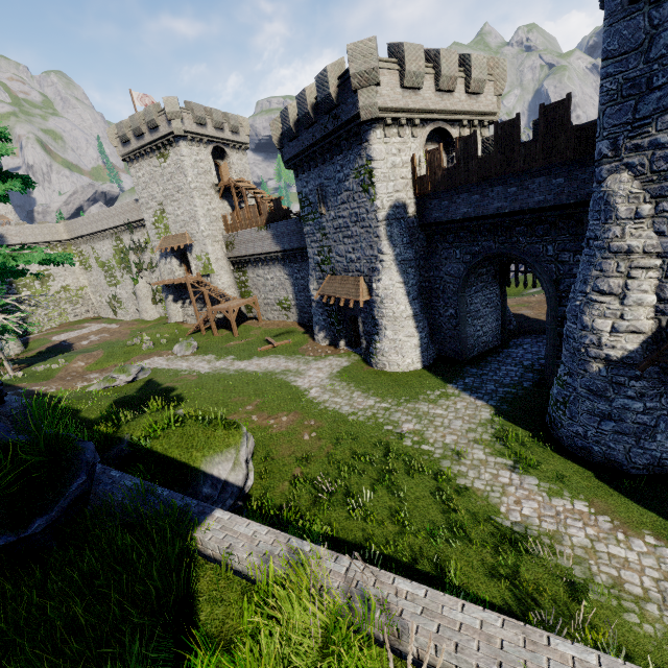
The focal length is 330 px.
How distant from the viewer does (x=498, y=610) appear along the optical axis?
7664mm

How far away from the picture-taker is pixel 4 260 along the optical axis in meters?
5.38

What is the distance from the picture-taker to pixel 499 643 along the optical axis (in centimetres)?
314

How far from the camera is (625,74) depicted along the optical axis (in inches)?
352

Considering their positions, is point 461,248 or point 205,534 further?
point 461,248

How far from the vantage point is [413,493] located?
1134cm

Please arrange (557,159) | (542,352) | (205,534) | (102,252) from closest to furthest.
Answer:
(205,534), (557,159), (542,352), (102,252)

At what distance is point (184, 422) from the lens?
11.0 m

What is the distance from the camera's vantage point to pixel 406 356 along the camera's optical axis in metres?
20.4

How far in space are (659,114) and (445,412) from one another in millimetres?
12122

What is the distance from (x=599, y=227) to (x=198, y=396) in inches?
864

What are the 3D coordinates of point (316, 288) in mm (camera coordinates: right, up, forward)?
(-1410, 3717, 27344)

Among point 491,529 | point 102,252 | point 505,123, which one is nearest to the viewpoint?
point 491,529

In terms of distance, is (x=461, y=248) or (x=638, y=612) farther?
(x=461, y=248)

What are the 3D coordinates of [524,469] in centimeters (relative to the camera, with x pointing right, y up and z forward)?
(661, -469, 1159)

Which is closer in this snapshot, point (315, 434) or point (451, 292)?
point (315, 434)

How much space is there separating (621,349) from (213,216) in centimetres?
3782

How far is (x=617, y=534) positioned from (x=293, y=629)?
32.5 ft

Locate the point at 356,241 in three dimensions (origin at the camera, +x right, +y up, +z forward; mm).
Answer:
(1418, 5838, 21109)

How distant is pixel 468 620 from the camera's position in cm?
335

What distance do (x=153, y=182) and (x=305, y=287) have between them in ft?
73.0

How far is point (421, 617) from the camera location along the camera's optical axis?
3.44 m

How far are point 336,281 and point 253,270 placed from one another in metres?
16.8
